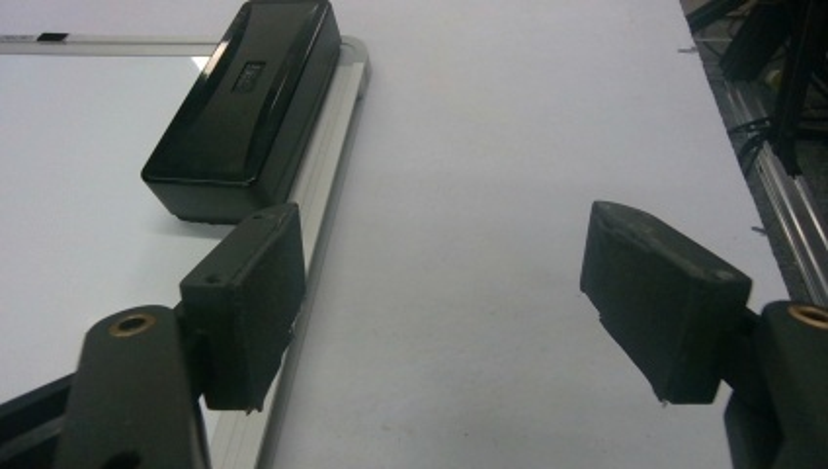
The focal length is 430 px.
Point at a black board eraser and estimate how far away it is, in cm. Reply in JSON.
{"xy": [219, 170], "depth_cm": 16.0}
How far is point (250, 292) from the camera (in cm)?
7.4
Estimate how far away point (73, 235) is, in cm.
18.6
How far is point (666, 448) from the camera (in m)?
0.13
